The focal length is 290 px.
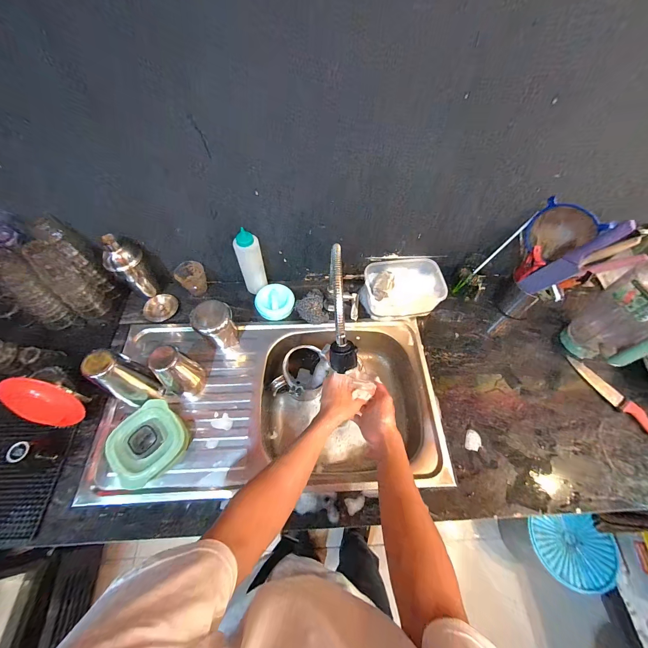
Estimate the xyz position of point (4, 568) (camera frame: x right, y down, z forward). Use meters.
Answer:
(-0.944, 0.721, 0.851)

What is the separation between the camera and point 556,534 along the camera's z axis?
42.07 inches

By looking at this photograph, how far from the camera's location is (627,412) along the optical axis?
667 millimetres

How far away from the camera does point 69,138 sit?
0.55 meters

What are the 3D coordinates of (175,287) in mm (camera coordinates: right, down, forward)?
(-420, -104, 818)

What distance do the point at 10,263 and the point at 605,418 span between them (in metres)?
1.32

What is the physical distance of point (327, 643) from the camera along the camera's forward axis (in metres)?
0.28

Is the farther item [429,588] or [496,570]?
[496,570]

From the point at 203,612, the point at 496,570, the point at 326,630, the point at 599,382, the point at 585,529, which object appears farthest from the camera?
the point at 496,570

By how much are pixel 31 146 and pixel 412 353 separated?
3.003 feet

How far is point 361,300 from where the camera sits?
81.4 cm

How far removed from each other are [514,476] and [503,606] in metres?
1.08

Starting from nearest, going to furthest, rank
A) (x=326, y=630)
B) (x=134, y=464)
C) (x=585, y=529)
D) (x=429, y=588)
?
(x=326, y=630)
(x=429, y=588)
(x=134, y=464)
(x=585, y=529)

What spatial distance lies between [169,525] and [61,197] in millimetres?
713

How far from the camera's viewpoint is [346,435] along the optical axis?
2.450 feet

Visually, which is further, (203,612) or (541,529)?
(541,529)

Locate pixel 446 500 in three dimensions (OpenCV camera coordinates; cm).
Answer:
(24.5, 35.1, 57.5)

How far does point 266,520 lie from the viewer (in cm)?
38.2

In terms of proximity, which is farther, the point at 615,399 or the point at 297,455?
the point at 615,399

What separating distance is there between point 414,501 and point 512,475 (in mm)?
312

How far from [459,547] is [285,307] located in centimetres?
135.6

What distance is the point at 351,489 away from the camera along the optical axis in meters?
0.58

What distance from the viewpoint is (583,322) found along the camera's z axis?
2.387 feet
